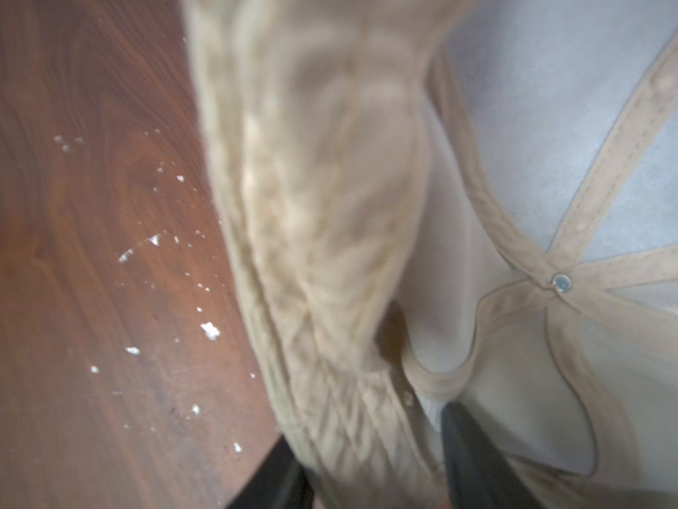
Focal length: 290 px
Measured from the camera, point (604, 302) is 11.8 cm away.
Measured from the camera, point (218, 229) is 24.8 cm away.
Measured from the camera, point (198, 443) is 19.5 cm away.
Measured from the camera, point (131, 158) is 27.0 cm away.
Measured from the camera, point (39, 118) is 28.3 cm away.
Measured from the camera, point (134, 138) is 27.8 cm away.
